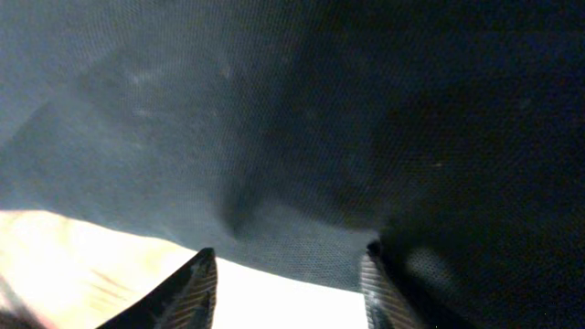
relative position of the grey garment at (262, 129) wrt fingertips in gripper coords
0.009 m left, 0.041 m up and 0.022 m forward.
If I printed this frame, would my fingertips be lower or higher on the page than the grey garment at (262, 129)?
Lower.
